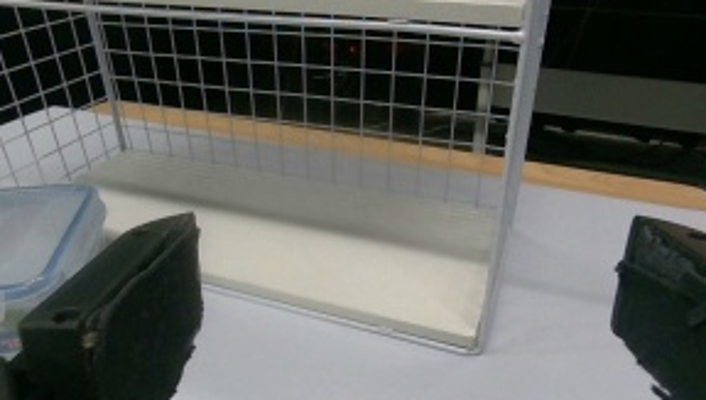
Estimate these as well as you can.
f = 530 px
The estimated depth of pixel (609, 94) from the camera is 60.6 inches.
Given pixel (23, 173) and pixel (371, 224), the farther one from the lens is pixel (23, 173).
From the viewpoint of this photo, pixel (18, 212) is 13.4 inches away.
Between pixel (77, 330) and pixel (72, 150), the one lying at greater depth is pixel (72, 150).
From the look of it, pixel (594, 141) is 83.8 inches from the camera.
